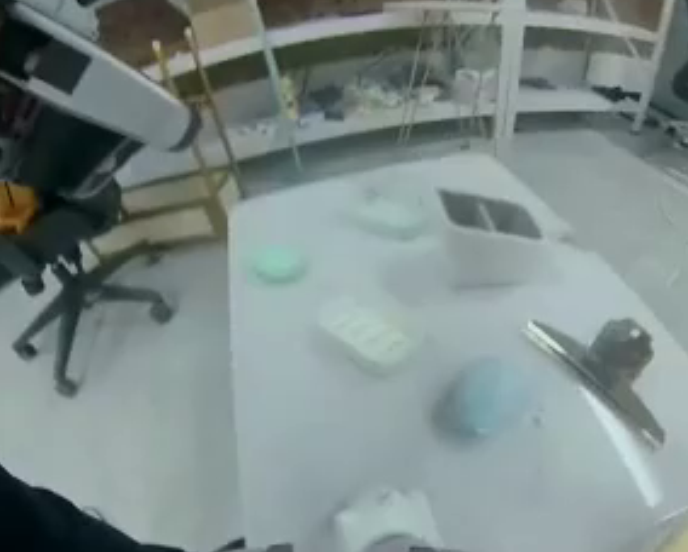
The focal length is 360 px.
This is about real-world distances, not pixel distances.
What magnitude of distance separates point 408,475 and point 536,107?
82.91 inches

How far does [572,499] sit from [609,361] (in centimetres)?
14.3

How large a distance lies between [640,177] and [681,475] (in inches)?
71.72

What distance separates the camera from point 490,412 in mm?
290

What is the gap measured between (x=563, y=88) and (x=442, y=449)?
2.456 m

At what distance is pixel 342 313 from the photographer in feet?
1.342

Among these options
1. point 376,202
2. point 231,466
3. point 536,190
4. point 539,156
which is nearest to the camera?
point 376,202

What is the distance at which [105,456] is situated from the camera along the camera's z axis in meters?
0.807

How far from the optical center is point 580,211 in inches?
51.41

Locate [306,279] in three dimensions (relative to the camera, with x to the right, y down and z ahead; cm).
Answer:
(-5.0, 0.4, 49.3)

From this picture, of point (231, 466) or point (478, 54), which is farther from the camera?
point (478, 54)

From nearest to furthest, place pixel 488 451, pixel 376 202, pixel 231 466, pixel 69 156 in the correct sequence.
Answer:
pixel 69 156
pixel 488 451
pixel 376 202
pixel 231 466

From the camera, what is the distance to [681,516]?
7.85 inches

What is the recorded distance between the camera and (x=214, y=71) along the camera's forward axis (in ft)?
6.559

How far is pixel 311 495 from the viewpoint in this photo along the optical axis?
0.903 feet

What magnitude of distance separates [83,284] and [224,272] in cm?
47.2

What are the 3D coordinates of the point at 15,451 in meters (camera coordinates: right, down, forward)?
(-1.056, 0.480, 0.845)

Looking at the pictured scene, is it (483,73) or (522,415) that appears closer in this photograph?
(522,415)

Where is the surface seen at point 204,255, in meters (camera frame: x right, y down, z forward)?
(-0.534, -0.093, 1.403)

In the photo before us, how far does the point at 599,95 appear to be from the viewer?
6.272ft

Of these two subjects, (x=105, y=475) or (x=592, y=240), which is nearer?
(x=105, y=475)

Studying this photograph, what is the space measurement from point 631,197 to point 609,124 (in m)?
1.019

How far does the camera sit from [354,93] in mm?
1878
